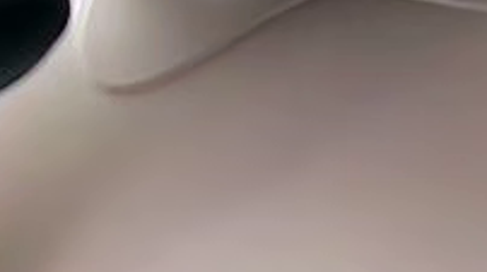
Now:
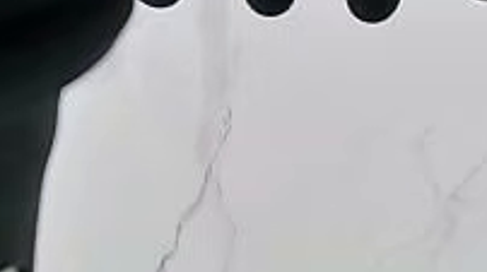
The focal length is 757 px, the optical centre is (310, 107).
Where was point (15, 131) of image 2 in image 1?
on the gripper
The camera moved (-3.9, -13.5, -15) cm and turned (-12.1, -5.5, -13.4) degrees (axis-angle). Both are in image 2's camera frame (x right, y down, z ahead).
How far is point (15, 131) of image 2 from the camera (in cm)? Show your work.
In image 1: it moves with the camera, so can't triangulate
Depth ≈ 6.7 cm
